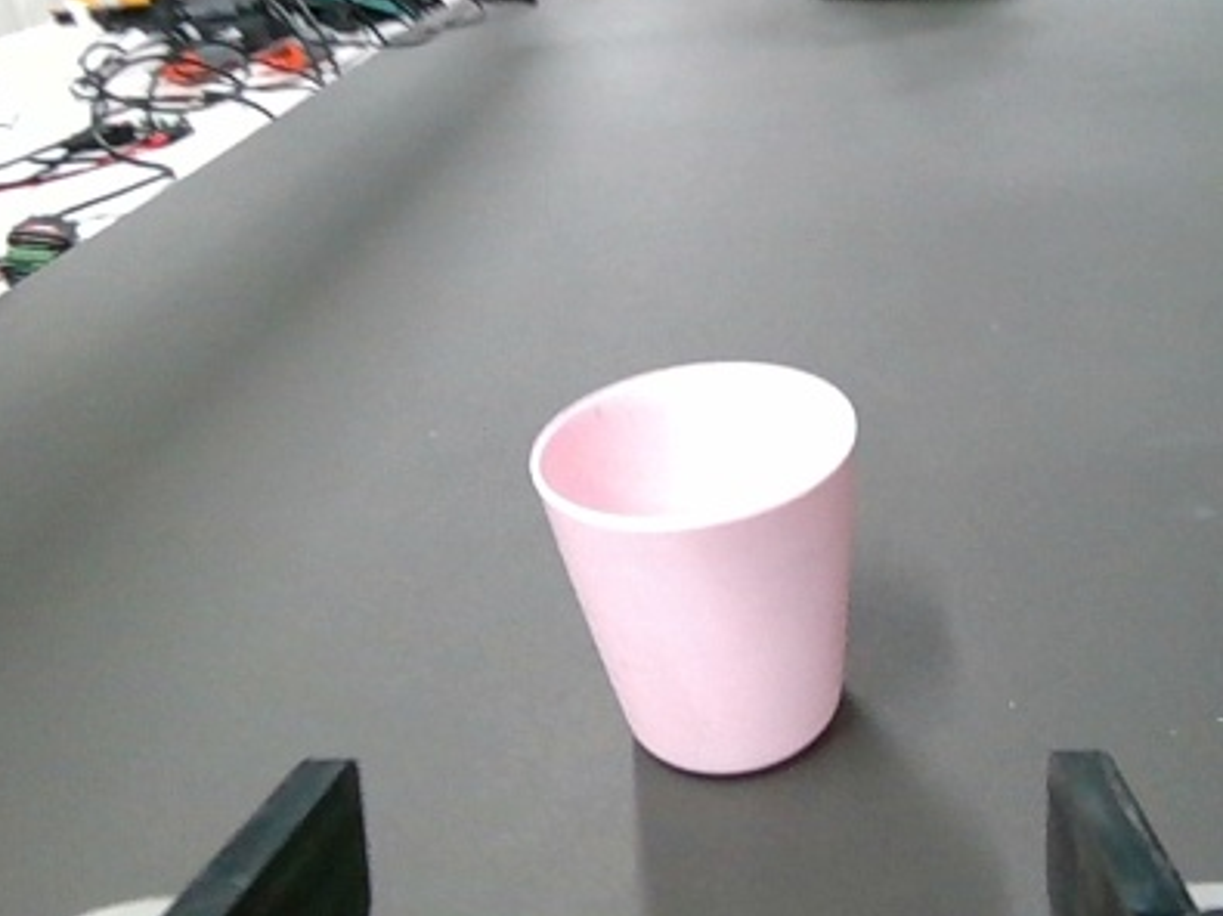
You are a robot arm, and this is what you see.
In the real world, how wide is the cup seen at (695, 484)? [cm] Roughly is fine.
6
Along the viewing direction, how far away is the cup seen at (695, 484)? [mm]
318
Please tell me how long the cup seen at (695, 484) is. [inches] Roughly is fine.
4
